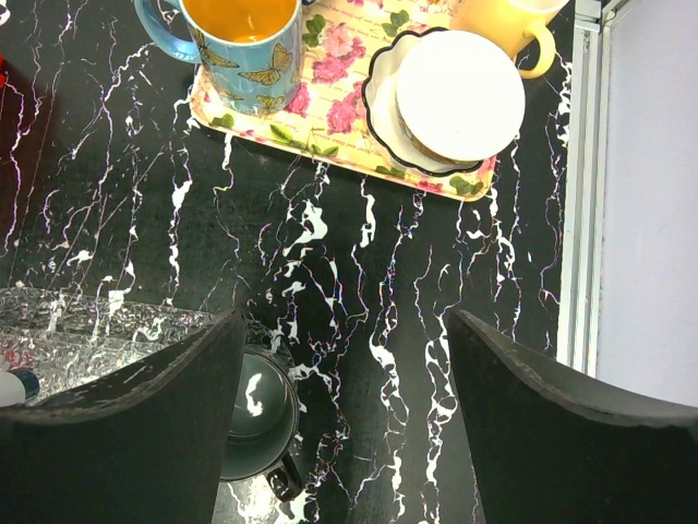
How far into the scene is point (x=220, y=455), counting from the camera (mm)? approximately 122 millimeters
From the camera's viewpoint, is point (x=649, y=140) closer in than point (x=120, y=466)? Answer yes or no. no
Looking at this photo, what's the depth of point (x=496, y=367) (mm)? approximately 101 millimeters
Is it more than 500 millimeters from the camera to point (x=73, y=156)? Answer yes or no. no
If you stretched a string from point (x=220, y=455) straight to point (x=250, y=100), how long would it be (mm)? approximately 322 millimeters
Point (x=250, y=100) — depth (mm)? approximately 371 millimeters
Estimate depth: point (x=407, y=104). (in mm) approximately 352 millimeters
